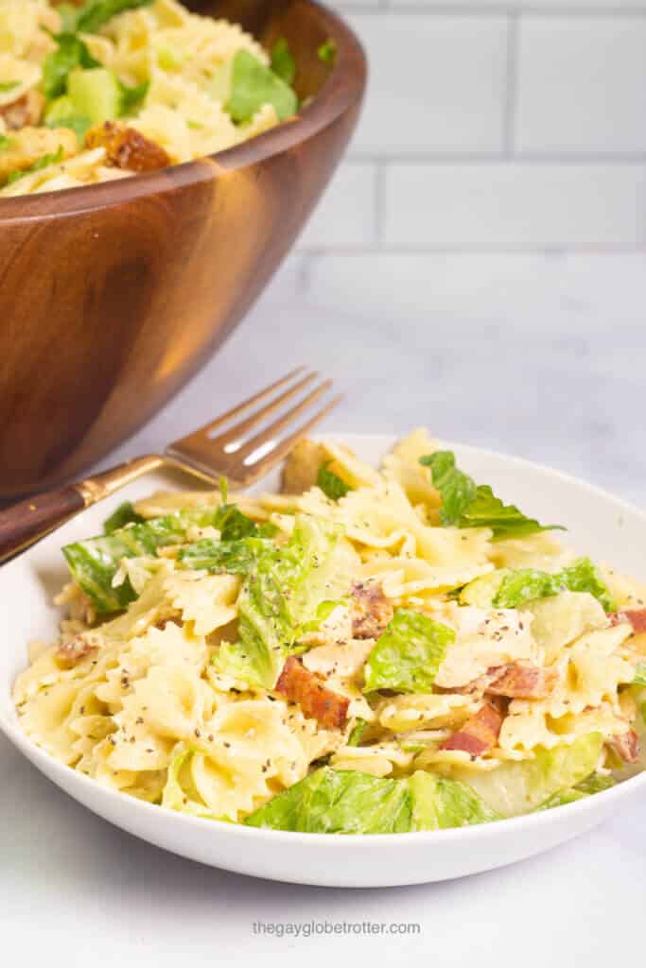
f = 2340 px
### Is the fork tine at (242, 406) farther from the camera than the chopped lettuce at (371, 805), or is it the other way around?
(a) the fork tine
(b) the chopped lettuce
a

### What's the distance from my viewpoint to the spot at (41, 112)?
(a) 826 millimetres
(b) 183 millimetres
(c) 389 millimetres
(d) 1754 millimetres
a

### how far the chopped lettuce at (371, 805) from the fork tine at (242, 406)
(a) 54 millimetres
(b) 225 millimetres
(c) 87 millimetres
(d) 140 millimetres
b

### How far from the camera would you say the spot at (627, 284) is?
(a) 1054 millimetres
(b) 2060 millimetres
a

